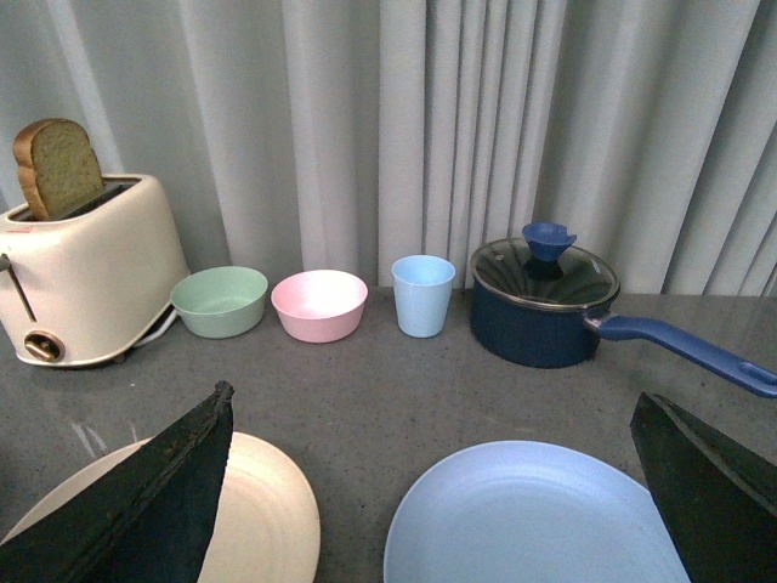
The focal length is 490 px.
Estimate the left/right move needed to align the gripper with the cream plate near x=265, y=541. Answer in a sentence. Answer: The sideways correction needed to align the end effector with the cream plate near x=265, y=541 is 9.8 cm left.
Estimate the left/right move needed to align the gripper with the light blue plate near x=505, y=510. Answer in a sentence. Answer: The sideways correction needed to align the end effector with the light blue plate near x=505, y=510 is 8.3 cm right.
Estimate the left/right move needed to align the gripper with the dark blue saucepan. Answer in a sentence. Answer: The sideways correction needed to align the end effector with the dark blue saucepan is 16.0 cm right.
In the wrist cam view, is the cream plate near x=265, y=541 up or down from where the gripper points, and by how much? Answer in a sentence. Answer: For the arm to point straight at the cream plate near x=265, y=541, its up/down shift in the gripper's own frame is 25.8 cm down.
How far must the jaws travel forward to reach the level of the light blue plate near x=505, y=510? Answer in a sentence. Answer: The along-axis distance from the fingertips to the light blue plate near x=505, y=510 works out to 16.9 cm.
vertical offset of the light blue plate near x=505, y=510 from the tool axis in the end effector's frame? Answer in a sentence. Answer: The end-effector-frame vertical offset from the gripper line to the light blue plate near x=505, y=510 comes out to 26.6 cm down.
